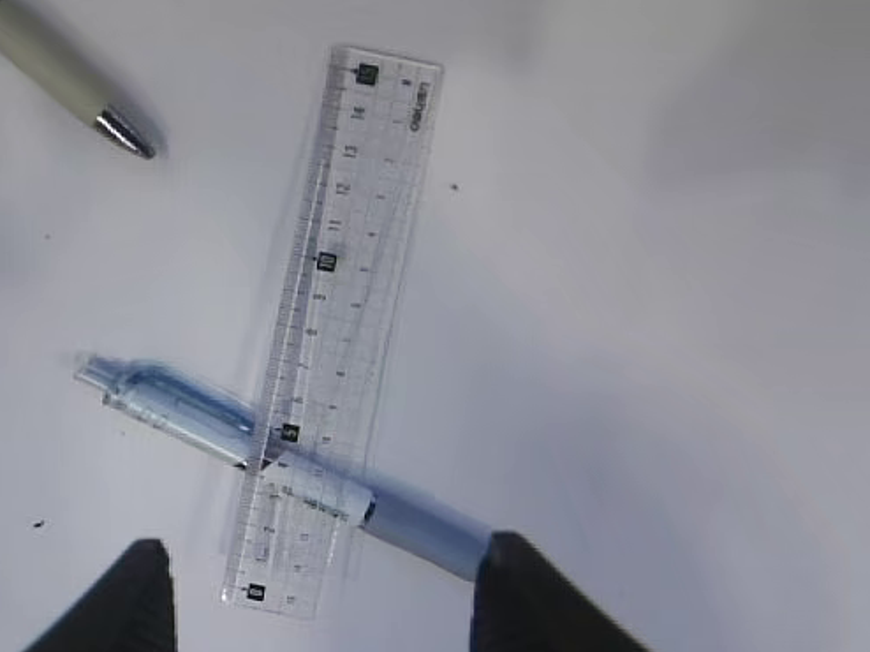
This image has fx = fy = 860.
From where this photo was taken, how far away is the light blue pen @ (203, 416)? Answer in a sentence.

From where the picture was taken, the light blue pen @ (203, 416) is about 252 mm away.

Which way is the light blue pen @ (203, 416), left or right of the gripper jaws? Answer in a sentence.

Horizontally, the light blue pen @ (203, 416) is offset from the gripper to the left.

How far to go forward till I'm level with the ruler @ (370, 148)? Answer in a sentence.

The axial distance from the jaws to the ruler @ (370, 148) is 136 mm.

Quick one: lateral offset from the jaws to the ruler @ (370, 148)? Answer in a sentence.

With respect to the gripper tips, the lateral displacement of the ruler @ (370, 148) is 17 mm right.

